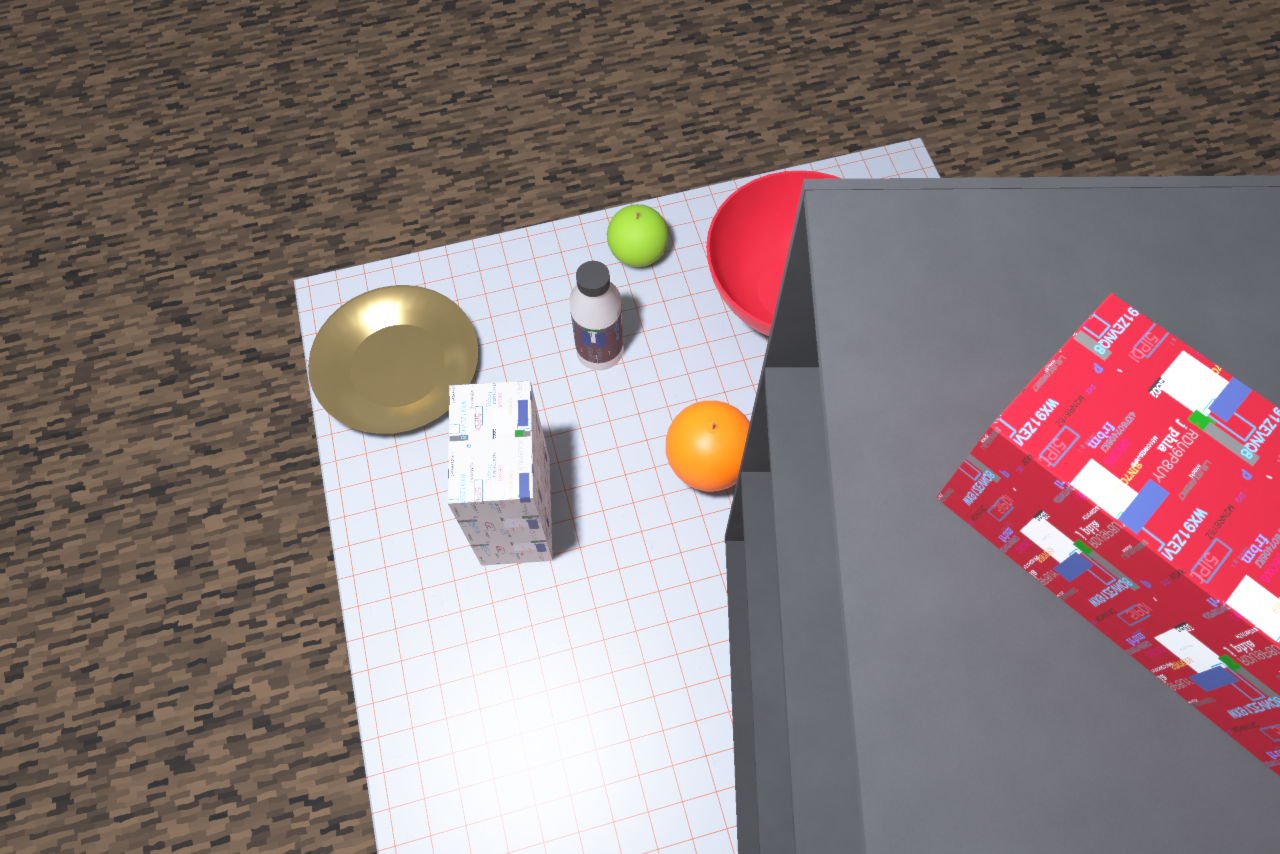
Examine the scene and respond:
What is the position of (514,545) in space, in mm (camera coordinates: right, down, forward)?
(-108, 102, 840)

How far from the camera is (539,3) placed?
204.8cm

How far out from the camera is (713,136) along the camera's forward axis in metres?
1.90

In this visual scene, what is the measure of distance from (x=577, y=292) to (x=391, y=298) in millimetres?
227

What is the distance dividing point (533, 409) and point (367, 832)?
2.886ft

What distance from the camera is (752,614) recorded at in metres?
0.69

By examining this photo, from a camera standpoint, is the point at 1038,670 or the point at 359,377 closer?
the point at 1038,670

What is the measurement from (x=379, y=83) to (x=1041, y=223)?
5.875 feet

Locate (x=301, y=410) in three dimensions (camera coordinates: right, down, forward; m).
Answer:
(-0.576, -0.028, 1.653)

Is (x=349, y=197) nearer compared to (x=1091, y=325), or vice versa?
(x=1091, y=325)

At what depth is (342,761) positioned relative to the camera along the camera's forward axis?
55.68 inches

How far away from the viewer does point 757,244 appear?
1.01 metres

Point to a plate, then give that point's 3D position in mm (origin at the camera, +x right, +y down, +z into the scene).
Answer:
(392,358), at (-248, -69, 974)

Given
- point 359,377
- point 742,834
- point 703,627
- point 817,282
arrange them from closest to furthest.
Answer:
point 817,282 < point 742,834 < point 703,627 < point 359,377

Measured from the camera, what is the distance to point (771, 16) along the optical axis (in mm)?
2027

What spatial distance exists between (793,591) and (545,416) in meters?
0.47

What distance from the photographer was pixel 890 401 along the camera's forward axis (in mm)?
390

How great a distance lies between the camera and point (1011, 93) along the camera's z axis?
6.345 feet
